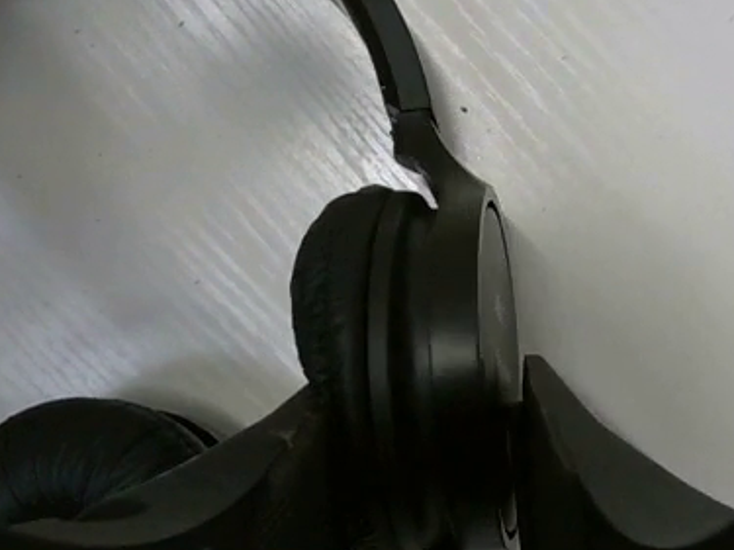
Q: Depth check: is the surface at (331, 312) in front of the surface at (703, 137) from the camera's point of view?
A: Yep
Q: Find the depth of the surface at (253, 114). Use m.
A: About 0.182 meters from the camera.
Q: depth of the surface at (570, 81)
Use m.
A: Its depth is about 0.170 meters.
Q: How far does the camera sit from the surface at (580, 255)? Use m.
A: The depth is 0.170 meters.
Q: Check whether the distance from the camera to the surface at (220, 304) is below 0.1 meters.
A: Nope
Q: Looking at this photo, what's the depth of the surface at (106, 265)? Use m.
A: Around 0.189 meters.
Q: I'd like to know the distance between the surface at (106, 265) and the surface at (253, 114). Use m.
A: About 0.049 meters apart.
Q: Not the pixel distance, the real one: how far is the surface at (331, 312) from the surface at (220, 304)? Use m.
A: The distance is about 0.062 meters.
